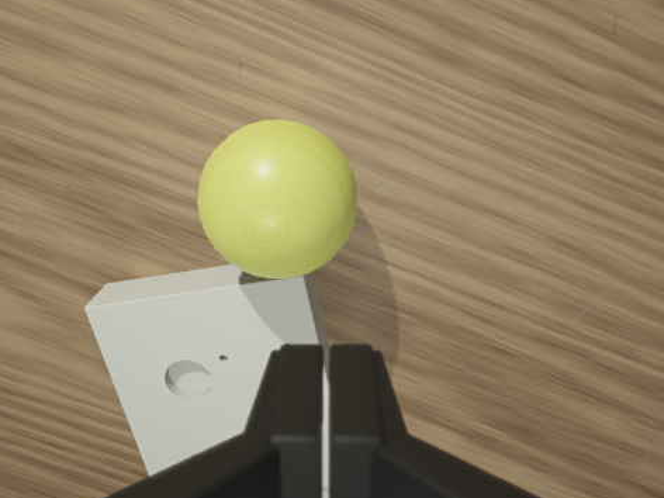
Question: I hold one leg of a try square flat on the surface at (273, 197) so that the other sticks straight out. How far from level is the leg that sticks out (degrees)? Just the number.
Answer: 68

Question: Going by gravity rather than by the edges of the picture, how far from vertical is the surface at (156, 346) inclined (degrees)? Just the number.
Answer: 90

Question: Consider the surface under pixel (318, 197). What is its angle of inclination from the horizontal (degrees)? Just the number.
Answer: 40

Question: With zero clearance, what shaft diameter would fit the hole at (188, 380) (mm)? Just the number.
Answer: 24

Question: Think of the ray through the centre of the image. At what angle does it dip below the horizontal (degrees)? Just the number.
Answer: 66

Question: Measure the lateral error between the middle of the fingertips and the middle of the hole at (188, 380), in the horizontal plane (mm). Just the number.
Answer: 138

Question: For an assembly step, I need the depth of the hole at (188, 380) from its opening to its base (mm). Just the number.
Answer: 6

